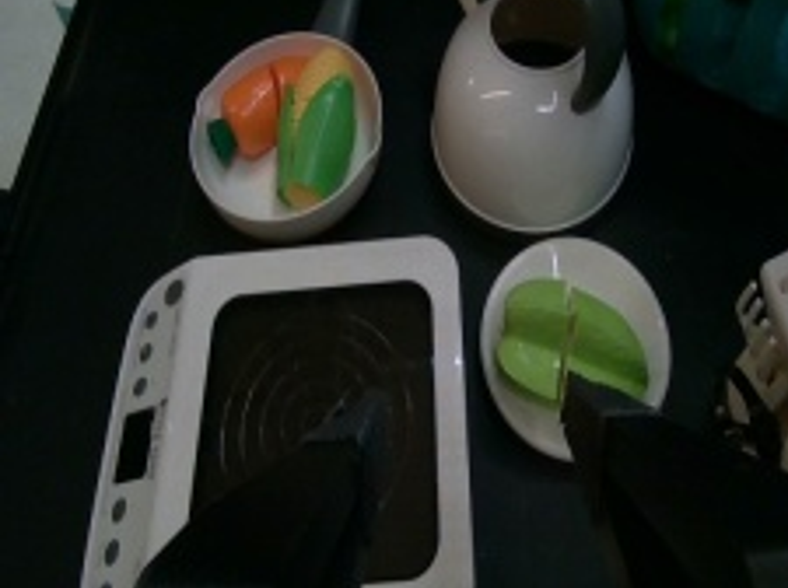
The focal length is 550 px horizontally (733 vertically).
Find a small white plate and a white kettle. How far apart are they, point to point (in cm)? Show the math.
Small white plate: at (590, 267), depth: about 29.1 cm
White kettle: at (534, 89), depth: about 27.5 cm
Offset in the image plane: about 7.3 cm
Depth offset = 29.1 - 27.5 = 1.6 cm
Distance = sqrt(offset in the image plane^2 + depth offset^2) = sqrt(7.3^2 + 1.6^2) = 7.5 cm
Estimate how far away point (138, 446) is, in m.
0.259
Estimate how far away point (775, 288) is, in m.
0.188
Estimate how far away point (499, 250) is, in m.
0.307
